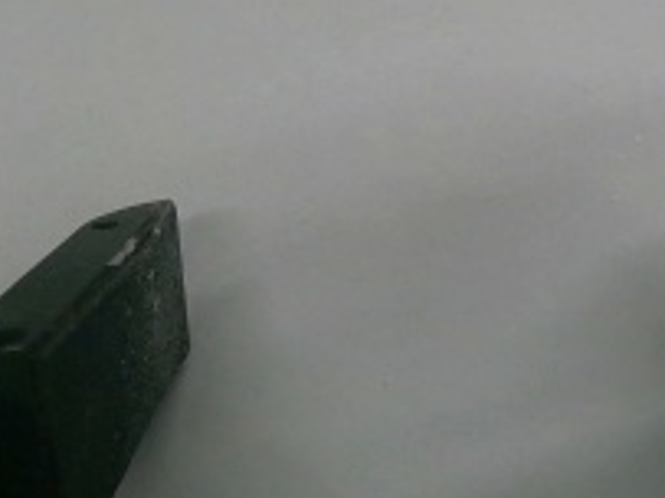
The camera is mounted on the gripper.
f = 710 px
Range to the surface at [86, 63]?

13.3 cm.

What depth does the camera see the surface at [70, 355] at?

6.8 cm.

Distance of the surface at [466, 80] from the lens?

12.6 cm.

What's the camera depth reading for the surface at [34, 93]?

13.1 cm.

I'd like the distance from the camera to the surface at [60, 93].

13.1 cm.

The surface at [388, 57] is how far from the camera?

13.0 cm.

